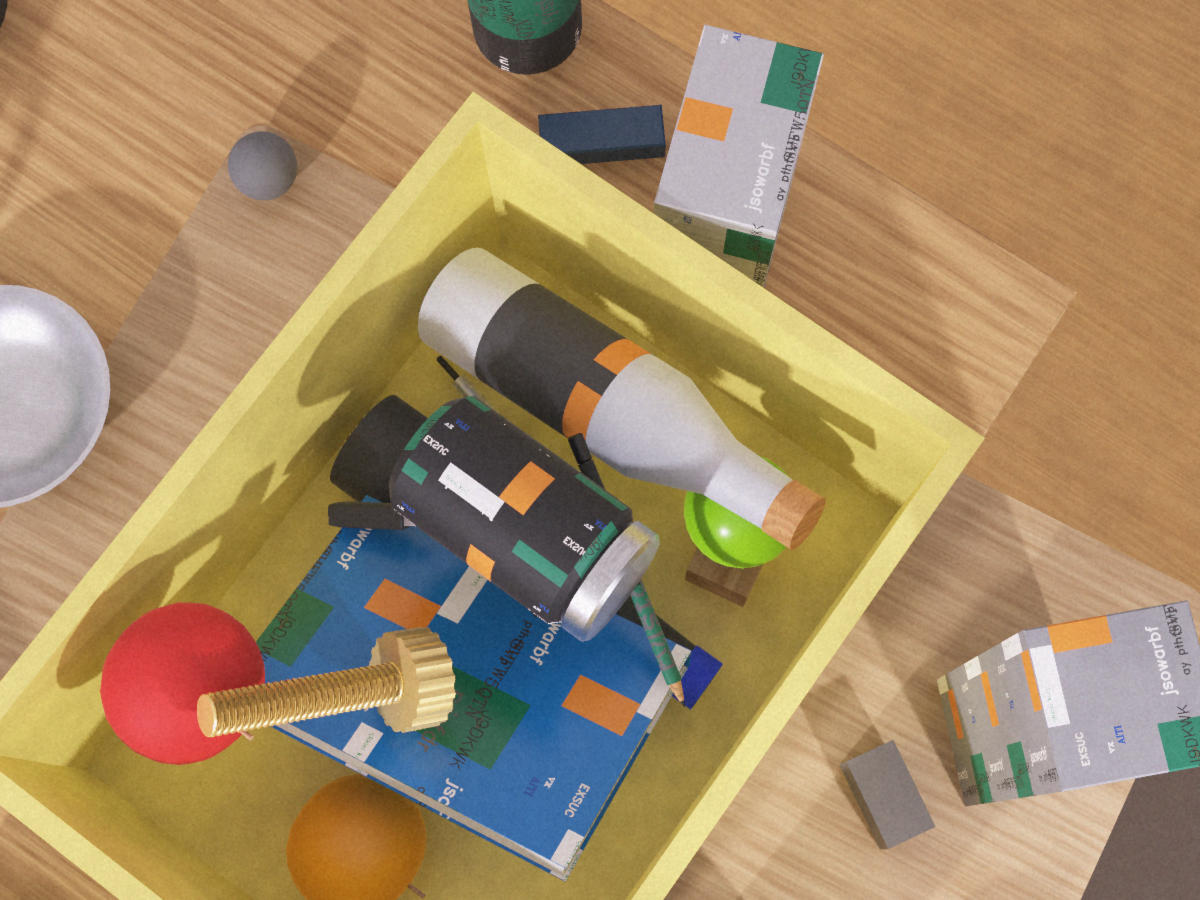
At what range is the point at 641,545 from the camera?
0.794 metres

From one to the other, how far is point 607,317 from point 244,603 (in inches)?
10.31

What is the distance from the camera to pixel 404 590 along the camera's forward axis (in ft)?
2.893

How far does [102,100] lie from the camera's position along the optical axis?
103.6 centimetres

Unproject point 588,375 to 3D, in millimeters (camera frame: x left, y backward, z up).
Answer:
(6, -862, 37)

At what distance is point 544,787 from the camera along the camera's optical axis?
82.1 centimetres

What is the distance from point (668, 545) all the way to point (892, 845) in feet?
0.663

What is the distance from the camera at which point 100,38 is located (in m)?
1.045

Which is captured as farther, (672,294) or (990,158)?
(990,158)

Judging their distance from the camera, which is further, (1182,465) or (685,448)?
(1182,465)

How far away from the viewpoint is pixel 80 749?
90.8 cm

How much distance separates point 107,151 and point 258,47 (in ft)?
0.361

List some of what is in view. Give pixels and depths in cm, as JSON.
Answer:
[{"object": "bottle", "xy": [603, 392], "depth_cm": 85.8}, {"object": "block", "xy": [887, 795], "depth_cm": 90.3}]

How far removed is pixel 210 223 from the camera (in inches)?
39.98

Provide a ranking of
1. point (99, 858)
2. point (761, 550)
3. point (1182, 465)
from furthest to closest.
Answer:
point (1182, 465)
point (761, 550)
point (99, 858)

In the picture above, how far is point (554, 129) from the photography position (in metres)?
1.007

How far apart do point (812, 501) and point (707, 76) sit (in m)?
0.217

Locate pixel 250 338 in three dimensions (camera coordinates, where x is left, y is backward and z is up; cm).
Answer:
(20.3, -99.9, 6.5)
